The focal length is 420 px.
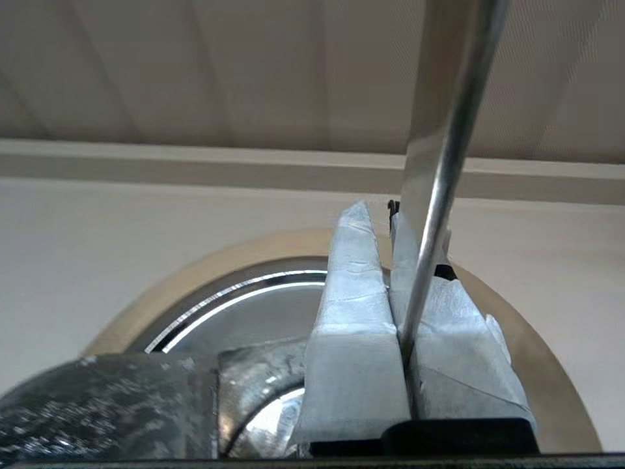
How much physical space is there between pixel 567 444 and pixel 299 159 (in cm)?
25.0

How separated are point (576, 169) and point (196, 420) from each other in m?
0.306

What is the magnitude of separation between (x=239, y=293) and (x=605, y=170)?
281mm

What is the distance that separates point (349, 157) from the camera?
0.320 meters

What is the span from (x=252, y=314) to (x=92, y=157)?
0.188m

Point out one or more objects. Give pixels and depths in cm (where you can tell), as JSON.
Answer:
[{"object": "lid", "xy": [245, 313], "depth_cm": 26.8}, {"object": "handle", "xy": [446, 130]}]

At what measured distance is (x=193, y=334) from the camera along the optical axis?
26.1 cm

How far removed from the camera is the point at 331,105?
1.000 ft

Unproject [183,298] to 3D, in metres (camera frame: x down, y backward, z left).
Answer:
(0.040, -0.274, 0.081)

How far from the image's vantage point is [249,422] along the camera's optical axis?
0.750 feet

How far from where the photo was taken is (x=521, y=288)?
0.275m

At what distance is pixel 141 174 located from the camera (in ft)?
1.145

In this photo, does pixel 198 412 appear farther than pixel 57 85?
No

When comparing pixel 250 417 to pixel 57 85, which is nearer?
pixel 250 417

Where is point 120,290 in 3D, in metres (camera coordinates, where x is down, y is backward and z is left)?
(0.038, -0.295, 0.129)

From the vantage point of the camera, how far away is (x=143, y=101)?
0.324m

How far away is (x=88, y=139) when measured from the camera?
35.6cm
